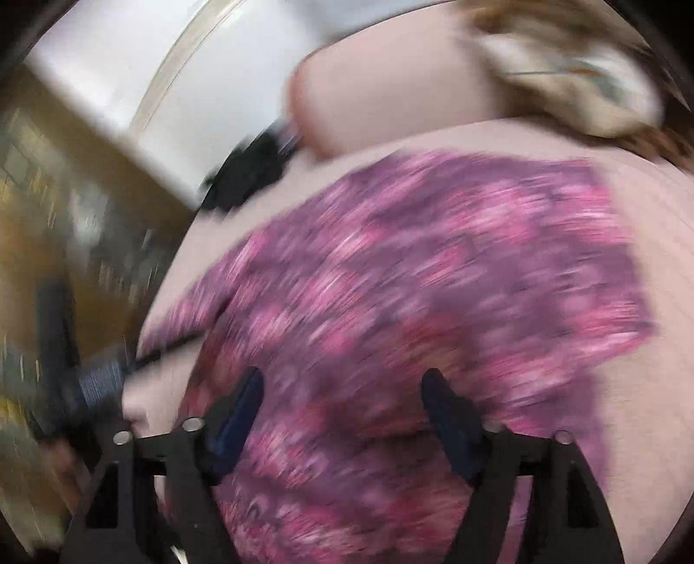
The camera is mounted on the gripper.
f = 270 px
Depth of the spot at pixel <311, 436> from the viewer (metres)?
0.200m
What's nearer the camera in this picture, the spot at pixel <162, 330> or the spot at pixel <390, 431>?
The spot at pixel <390, 431>
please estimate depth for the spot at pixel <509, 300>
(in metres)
0.164m
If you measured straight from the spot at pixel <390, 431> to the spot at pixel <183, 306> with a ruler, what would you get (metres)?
0.469m
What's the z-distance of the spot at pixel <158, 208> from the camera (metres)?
0.966m
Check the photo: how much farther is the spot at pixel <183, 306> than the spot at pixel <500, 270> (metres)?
0.290m
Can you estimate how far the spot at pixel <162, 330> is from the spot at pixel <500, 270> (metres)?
0.638m
